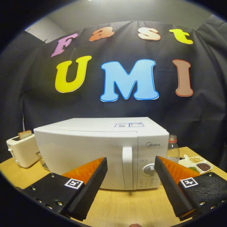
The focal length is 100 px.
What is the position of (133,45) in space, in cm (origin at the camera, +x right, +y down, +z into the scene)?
(10.7, -54.7, 55.9)

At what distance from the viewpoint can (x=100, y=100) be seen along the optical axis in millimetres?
617

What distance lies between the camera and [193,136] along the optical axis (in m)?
0.486

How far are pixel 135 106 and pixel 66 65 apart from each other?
634 millimetres

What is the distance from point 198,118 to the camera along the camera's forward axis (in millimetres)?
472

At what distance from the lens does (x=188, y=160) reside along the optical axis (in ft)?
1.090

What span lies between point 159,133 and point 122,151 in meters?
0.085

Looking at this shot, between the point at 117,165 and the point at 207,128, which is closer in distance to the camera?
the point at 117,165

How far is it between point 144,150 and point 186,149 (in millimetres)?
463

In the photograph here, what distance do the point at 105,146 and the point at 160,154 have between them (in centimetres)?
12.1

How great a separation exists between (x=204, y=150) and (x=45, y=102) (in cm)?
121.7

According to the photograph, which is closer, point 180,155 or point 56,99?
point 180,155

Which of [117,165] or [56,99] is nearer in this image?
[117,165]

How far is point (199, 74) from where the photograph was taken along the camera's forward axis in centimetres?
44.8

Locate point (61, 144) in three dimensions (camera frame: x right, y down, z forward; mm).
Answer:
(-134, 86, 226)

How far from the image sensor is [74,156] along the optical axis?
223 mm

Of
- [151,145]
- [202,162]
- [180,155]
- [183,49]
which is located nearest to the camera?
[151,145]

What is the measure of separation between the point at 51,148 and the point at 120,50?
0.717 m

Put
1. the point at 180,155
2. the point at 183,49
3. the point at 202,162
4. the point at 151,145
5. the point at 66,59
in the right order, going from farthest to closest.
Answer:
the point at 66,59
the point at 183,49
the point at 180,155
the point at 202,162
the point at 151,145

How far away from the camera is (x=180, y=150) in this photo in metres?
0.469

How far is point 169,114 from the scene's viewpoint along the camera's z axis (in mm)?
533

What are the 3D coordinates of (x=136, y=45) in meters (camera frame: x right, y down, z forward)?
(0.126, -0.538, 0.554)

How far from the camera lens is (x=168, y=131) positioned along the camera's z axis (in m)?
0.535
